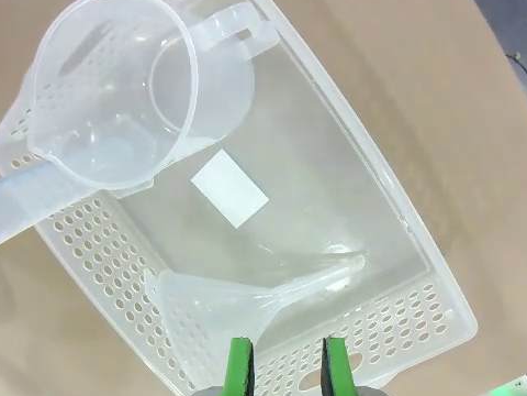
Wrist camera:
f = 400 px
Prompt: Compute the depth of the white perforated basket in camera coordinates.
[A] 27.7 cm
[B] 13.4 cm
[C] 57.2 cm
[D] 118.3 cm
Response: A

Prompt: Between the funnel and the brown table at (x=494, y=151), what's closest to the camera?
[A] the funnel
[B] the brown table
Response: B

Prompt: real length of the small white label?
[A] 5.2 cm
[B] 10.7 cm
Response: A

